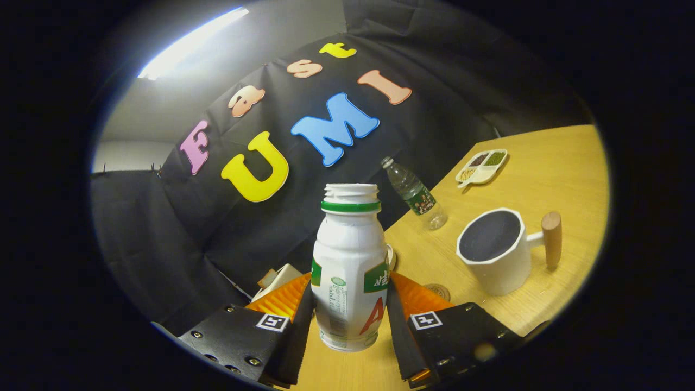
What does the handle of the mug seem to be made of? Wood
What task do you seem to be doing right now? I seem to be gripping a white bottle to pick it up or move it.
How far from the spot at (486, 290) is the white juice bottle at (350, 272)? approximately 17.0 cm
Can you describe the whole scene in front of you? My gripper is around a white bottle with green markings above a light wooden table. A mug, a clear bottle and a small divided tray are also on the table. Behind them, a black backdrop carries colourful letters spelling 'Fast UMI', with a bright light overhead.
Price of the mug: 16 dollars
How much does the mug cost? 16 dollars
